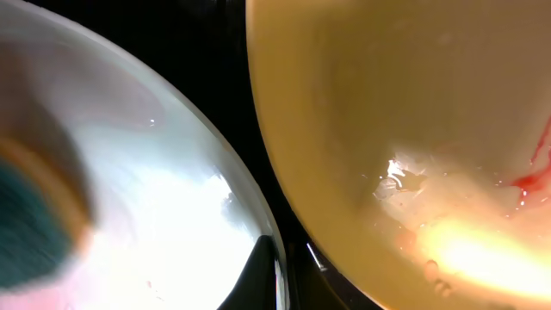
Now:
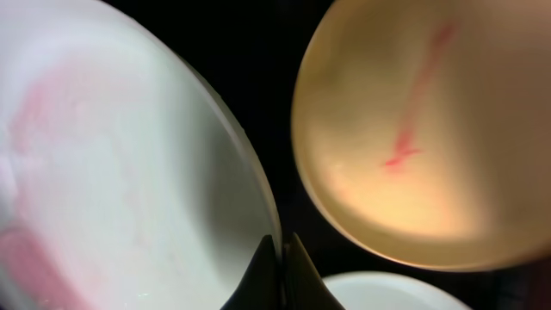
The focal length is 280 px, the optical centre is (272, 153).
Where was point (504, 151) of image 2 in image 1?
out of view
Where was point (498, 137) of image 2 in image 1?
out of view
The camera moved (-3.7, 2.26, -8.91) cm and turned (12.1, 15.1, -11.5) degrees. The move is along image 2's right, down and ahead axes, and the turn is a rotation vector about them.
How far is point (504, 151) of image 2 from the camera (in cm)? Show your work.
Match in image 1: out of view, so can't triangulate
Estimated depth ≈ 16.2 cm
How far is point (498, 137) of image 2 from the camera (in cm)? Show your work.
Match in image 1: out of view, so can't triangulate
Estimated depth ≈ 16.0 cm
